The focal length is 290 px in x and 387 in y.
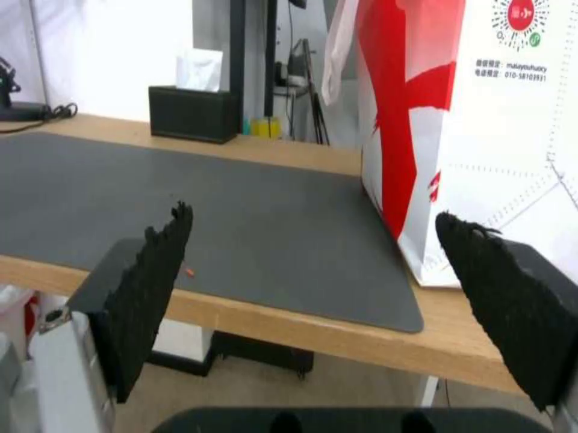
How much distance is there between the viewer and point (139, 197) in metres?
0.437

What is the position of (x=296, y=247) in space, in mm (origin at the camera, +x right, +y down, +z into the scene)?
(6, 26, 357)

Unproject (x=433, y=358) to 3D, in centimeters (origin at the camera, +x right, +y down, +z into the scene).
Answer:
(12.0, 8.9, 24.7)

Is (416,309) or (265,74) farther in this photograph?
(265,74)

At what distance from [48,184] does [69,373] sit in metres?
0.505

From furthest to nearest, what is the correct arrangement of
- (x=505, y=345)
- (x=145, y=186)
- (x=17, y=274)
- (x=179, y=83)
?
(x=179, y=83)
(x=145, y=186)
(x=17, y=274)
(x=505, y=345)

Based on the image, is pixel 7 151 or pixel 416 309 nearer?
pixel 416 309

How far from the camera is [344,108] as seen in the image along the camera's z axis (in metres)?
2.956

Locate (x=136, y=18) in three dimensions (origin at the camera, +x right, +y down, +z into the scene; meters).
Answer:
(-0.468, -0.452, 0.868)

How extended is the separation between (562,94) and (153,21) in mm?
960

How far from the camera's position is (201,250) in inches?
13.20

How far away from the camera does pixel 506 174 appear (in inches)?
10.50

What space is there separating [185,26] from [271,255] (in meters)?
0.747

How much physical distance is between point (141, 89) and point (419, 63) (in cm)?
90.2

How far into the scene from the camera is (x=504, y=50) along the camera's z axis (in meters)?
0.243

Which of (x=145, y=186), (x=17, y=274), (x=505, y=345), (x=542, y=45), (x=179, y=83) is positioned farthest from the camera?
(x=179, y=83)

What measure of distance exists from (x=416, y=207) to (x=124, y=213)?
36.7 centimetres

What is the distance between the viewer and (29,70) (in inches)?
36.37

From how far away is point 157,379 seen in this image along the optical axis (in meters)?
1.245

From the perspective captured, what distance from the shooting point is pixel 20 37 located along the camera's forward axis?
89.7 cm

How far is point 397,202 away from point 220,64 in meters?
0.624

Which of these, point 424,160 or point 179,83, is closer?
point 424,160

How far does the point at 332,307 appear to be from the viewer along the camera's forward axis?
273mm
